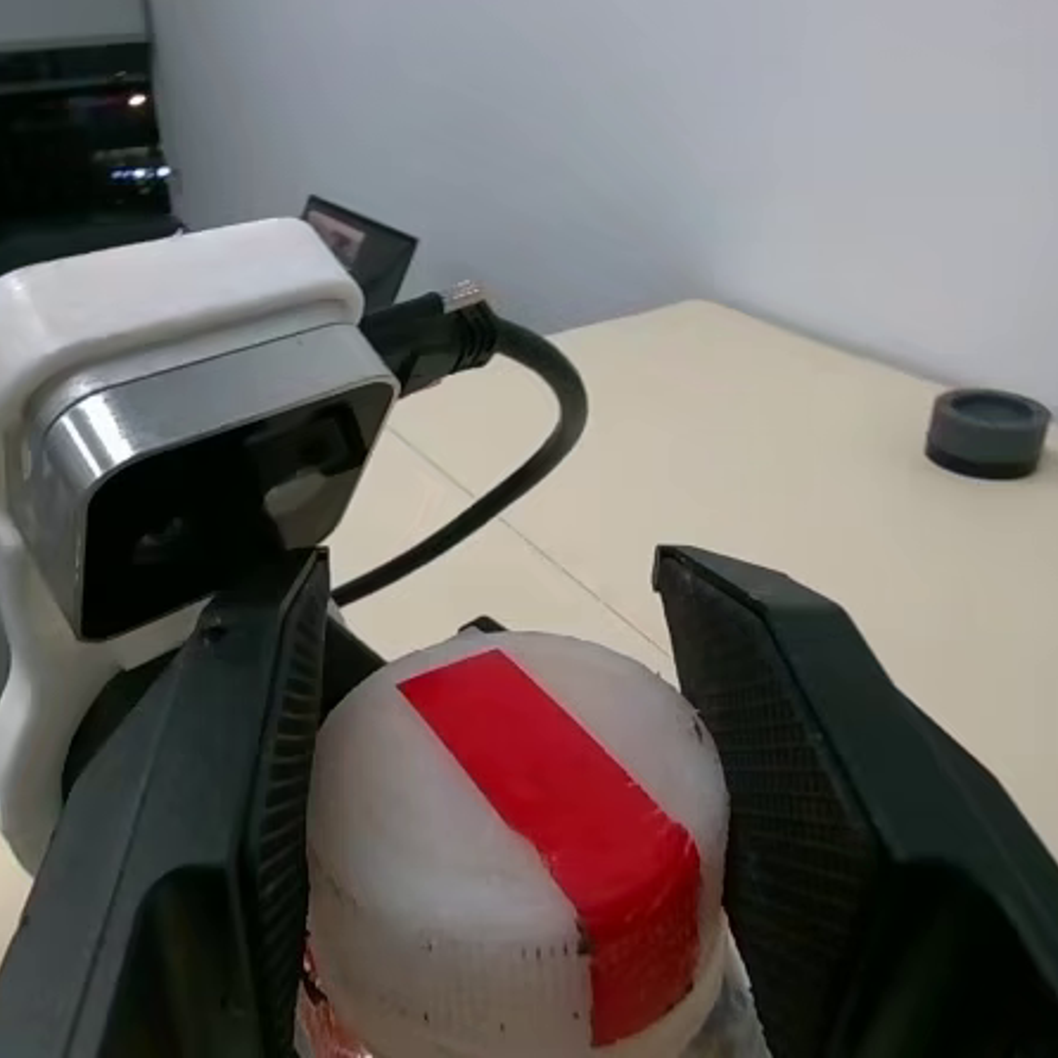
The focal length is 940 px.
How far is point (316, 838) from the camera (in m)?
0.082
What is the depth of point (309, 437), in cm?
12.0
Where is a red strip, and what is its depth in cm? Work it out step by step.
Pixel: (625, 862)
Edge pixels: (485, 653), (675, 1001)
Apparent size = √((675 - 485)² + (1001 - 653)²) = 396 px
Actual size ≈ 3.4 cm
Distance = focal length × actual size / apparent size = 940 × 3.4 / 396 = 8.1 cm
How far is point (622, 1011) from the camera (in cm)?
7.4
